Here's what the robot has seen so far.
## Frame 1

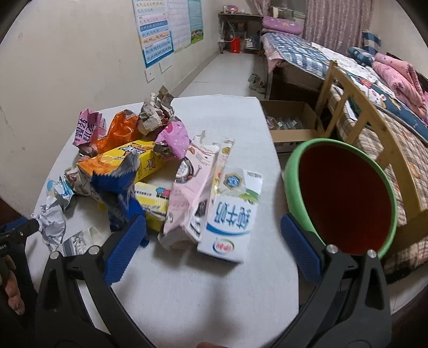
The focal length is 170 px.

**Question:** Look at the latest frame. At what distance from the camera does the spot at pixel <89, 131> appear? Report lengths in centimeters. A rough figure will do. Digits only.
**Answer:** 26

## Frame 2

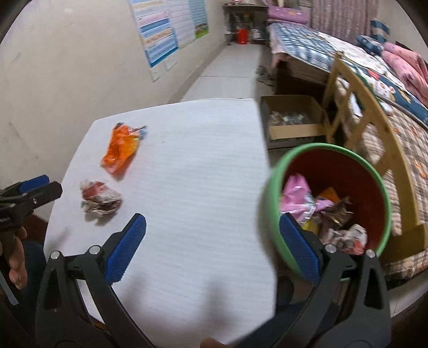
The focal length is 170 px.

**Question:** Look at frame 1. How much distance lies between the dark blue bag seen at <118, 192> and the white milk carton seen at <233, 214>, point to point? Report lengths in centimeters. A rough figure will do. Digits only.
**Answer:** 12

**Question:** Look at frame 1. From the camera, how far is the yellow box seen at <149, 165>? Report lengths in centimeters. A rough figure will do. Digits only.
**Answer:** 23

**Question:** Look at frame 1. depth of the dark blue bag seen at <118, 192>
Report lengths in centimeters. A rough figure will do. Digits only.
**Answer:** 11

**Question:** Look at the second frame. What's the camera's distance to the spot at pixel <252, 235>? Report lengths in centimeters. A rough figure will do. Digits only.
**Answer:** 22

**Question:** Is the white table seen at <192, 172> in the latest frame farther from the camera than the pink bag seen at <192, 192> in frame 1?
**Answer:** Yes

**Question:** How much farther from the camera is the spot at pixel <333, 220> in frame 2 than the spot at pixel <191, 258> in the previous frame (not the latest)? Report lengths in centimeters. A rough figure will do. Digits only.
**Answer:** 6

